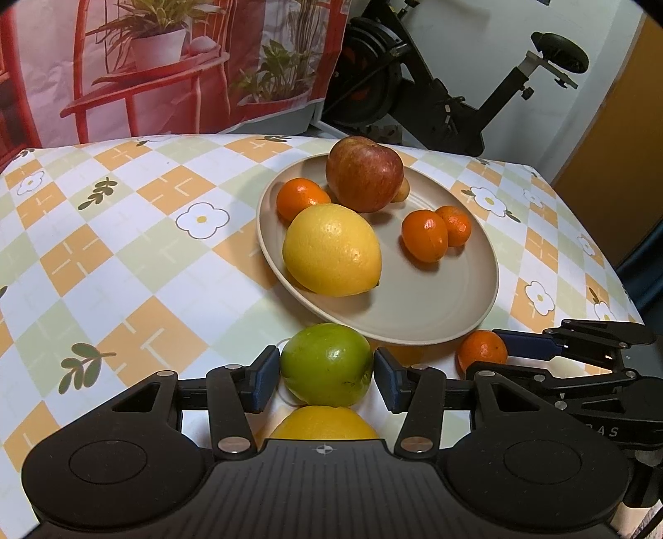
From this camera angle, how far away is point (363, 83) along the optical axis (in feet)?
3.407

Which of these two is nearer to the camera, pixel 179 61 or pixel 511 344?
pixel 511 344

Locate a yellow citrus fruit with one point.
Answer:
(323, 423)

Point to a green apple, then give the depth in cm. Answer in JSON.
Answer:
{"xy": [326, 365], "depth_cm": 13.7}

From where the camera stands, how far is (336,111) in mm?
1201

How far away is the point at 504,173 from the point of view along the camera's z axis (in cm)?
41.3

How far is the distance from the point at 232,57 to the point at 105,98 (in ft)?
1.200

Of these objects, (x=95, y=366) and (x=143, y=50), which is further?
(x=143, y=50)

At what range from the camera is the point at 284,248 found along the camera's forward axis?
18.0cm

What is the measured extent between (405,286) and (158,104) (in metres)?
0.713

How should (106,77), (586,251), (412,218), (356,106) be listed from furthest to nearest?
(356,106), (106,77), (586,251), (412,218)

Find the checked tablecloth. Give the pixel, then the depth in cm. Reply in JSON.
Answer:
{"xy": [124, 265], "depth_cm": 19.2}

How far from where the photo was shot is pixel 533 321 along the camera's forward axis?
0.772 feet

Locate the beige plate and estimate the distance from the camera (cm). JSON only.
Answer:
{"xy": [414, 307], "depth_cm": 21.6}

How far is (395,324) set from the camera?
0.668 feet

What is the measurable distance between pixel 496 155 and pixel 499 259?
1198 millimetres

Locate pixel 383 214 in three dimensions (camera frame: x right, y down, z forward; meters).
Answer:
(0.052, -0.058, 0.266)

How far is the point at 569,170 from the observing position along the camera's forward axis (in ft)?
1.902

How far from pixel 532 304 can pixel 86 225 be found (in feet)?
1.339

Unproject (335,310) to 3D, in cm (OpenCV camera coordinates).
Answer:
(0.6, 1.9, 19.8)

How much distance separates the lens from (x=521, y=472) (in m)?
0.043
